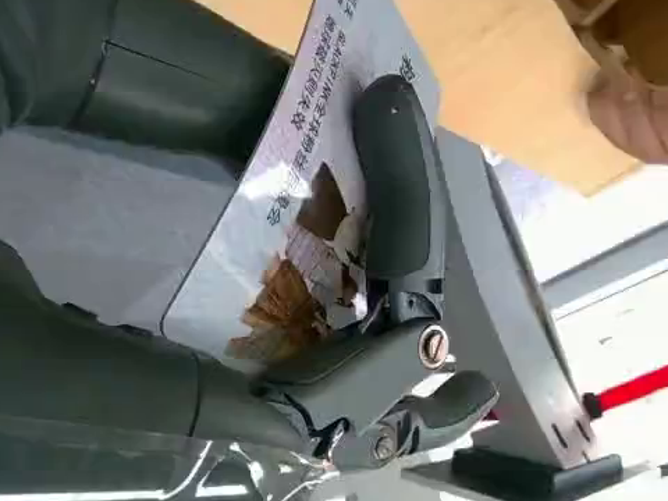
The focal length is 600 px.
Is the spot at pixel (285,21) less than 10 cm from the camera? no
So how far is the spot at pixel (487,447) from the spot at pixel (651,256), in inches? 86.2 in
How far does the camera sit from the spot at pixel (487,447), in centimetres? 116.3 cm
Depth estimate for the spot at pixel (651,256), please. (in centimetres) 289.0 cm
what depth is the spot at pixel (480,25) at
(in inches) 12.8 in
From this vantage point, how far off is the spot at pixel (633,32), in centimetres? 17.4 cm
